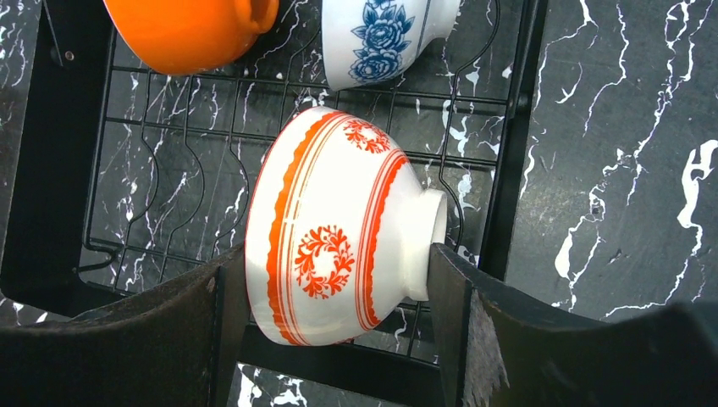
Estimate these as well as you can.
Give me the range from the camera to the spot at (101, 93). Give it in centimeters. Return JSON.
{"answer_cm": 25.8}
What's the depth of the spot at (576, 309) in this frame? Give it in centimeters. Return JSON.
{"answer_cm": 22.4}
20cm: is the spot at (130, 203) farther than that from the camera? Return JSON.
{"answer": true}
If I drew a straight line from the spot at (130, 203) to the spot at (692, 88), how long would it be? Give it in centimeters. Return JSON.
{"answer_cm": 39.0}
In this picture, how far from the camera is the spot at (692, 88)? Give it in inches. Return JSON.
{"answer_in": 8.4}
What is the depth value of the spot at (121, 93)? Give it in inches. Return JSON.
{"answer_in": 11.5}
